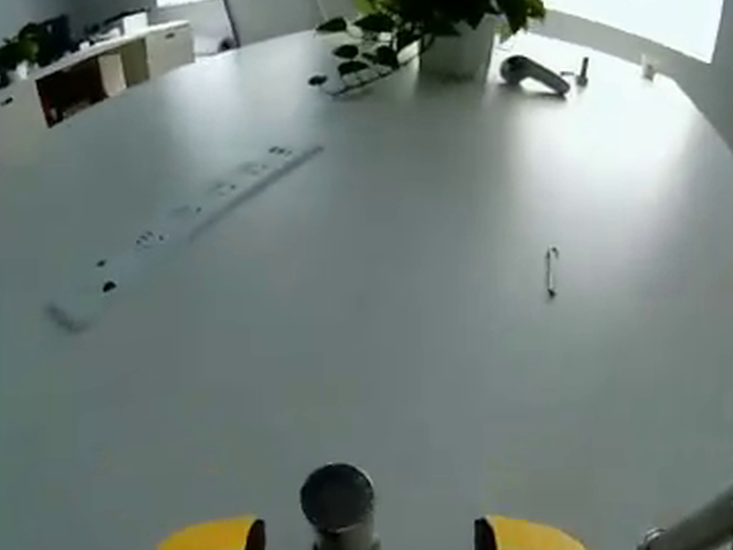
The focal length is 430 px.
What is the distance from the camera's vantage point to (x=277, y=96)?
23.16 inches

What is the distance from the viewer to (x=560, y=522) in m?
0.148

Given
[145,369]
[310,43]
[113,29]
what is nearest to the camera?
[145,369]

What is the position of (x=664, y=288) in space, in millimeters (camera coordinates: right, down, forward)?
(226, 2, 271)

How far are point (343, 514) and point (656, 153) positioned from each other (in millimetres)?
641

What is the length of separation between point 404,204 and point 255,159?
6.57 inches

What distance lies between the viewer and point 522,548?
8.5cm

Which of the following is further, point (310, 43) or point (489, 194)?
point (310, 43)

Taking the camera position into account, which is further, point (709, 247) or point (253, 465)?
point (709, 247)

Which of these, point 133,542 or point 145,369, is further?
point 145,369

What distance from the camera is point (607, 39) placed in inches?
67.82

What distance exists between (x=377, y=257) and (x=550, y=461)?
0.167 m

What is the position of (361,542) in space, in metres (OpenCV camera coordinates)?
(-0.001, 0.079, 0.110)

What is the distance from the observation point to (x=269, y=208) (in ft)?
1.093

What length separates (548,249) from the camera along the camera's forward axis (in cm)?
29.4

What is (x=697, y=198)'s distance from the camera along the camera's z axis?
1.335 ft

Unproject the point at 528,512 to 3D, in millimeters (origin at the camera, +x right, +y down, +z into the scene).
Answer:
(70, 98, 153)

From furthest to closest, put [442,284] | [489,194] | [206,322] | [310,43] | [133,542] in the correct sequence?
1. [310,43]
2. [489,194]
3. [442,284]
4. [206,322]
5. [133,542]

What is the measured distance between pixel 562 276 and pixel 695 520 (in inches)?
7.55

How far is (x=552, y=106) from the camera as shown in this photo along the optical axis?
0.611 m

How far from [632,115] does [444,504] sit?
796 millimetres

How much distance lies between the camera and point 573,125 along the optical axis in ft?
1.792

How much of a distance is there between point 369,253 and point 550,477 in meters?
0.180
